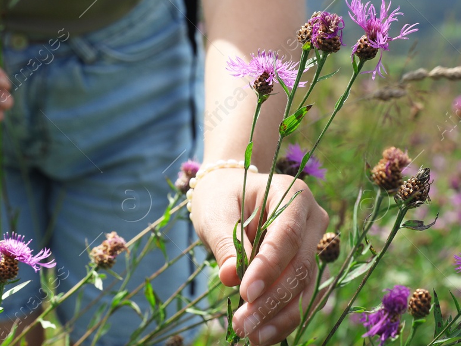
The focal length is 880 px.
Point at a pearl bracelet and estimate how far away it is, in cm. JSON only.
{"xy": [214, 168], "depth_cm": 62.6}
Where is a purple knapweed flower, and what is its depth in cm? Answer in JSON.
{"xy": [263, 71], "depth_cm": 55.7}
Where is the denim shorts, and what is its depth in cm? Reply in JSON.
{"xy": [53, 168], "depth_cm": 111.4}
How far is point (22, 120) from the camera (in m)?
1.069
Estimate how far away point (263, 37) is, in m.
0.710
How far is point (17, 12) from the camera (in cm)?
107.3
